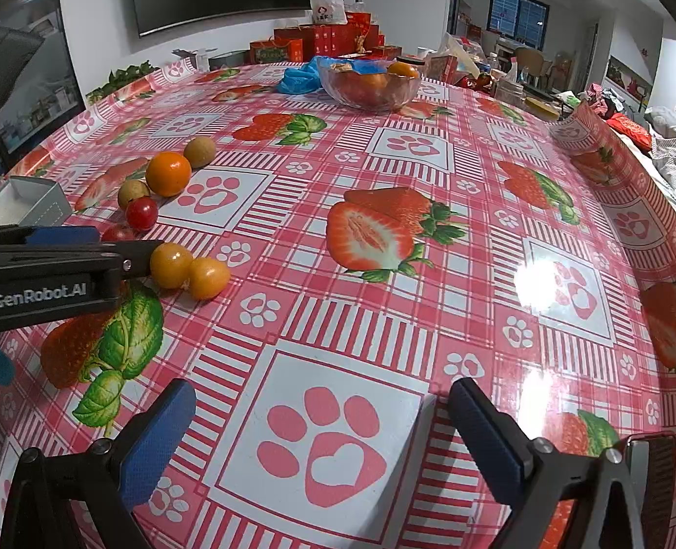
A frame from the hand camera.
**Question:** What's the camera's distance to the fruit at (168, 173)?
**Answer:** About 6.9 in.

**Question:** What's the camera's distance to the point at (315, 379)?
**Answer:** About 4.5 in.

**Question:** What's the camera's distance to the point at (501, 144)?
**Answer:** About 11.2 in.

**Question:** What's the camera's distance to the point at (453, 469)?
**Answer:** About 3.6 in.

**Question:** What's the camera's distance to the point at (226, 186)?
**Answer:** About 7.9 in.

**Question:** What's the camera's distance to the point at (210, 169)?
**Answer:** About 8.6 in.

